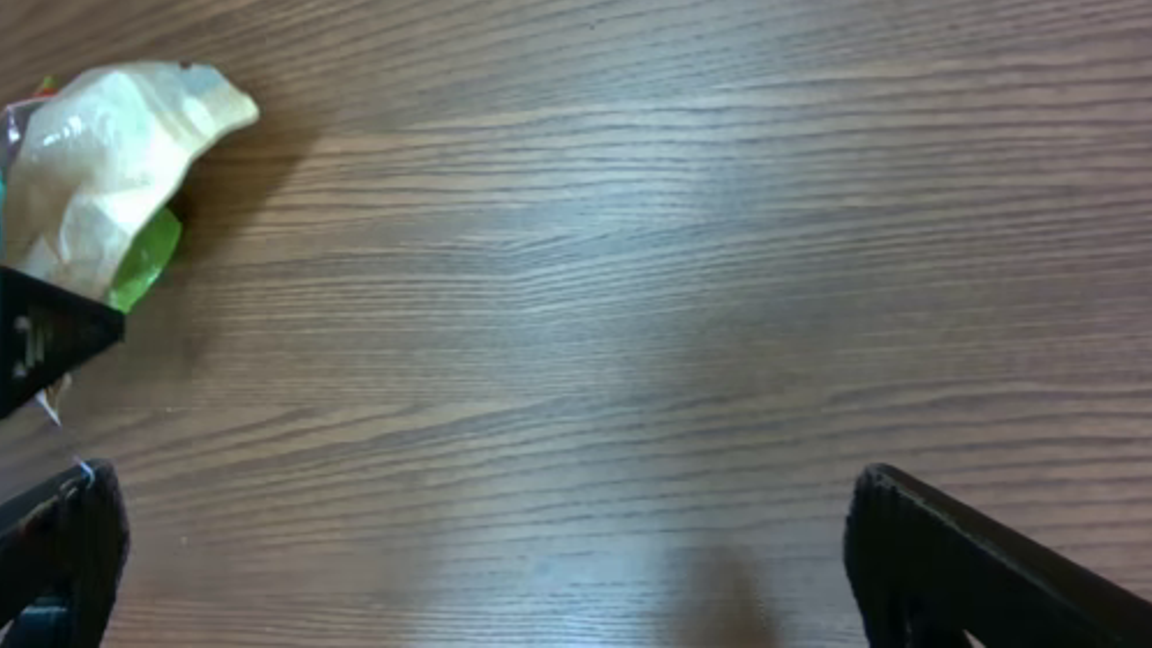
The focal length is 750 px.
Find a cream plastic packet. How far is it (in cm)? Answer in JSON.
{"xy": [121, 135], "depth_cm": 38.2}
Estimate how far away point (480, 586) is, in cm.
43.3
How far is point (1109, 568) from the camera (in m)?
0.357
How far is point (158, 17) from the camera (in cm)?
48.9
